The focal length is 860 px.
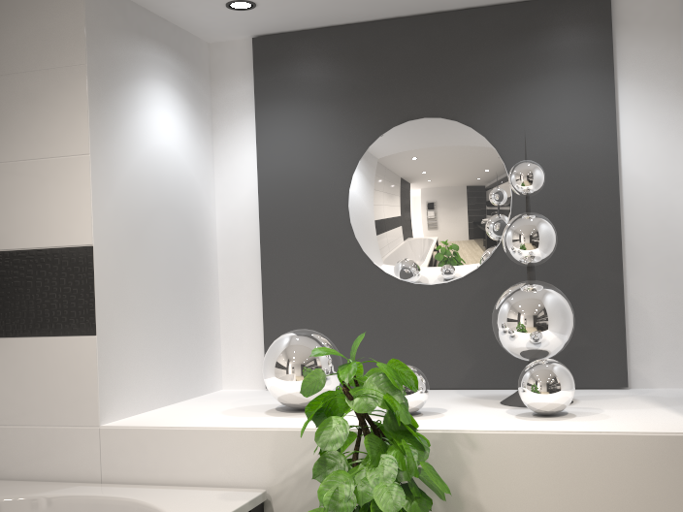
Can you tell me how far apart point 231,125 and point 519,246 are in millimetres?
1359

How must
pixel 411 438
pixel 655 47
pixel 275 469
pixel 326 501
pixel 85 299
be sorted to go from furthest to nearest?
pixel 655 47 → pixel 85 299 → pixel 275 469 → pixel 411 438 → pixel 326 501

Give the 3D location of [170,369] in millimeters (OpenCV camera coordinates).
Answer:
(-610, 407, 3076)

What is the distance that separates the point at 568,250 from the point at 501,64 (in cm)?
71

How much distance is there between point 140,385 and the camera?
114 inches

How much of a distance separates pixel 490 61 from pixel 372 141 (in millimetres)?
522

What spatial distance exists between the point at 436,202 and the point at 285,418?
0.98 m

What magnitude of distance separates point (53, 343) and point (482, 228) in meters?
1.50

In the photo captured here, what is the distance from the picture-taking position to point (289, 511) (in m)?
2.45

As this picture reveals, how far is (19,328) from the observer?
2751mm

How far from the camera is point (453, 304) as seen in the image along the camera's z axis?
3.14 meters

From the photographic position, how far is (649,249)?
296cm

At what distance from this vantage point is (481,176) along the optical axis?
3.09 metres

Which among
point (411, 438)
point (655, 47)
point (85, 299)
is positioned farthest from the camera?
point (655, 47)

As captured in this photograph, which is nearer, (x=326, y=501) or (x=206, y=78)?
(x=326, y=501)

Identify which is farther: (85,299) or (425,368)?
(425,368)

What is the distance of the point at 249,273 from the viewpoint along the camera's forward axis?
343 centimetres

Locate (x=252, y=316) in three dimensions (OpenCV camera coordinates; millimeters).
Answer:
(-352, 241, 3423)

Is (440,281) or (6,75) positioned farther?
(440,281)

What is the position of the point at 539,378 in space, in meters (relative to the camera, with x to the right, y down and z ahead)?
(0.56, 0.35, 2.42)

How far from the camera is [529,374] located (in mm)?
2443

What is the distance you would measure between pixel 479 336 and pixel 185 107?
1400mm

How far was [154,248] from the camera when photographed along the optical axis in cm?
302
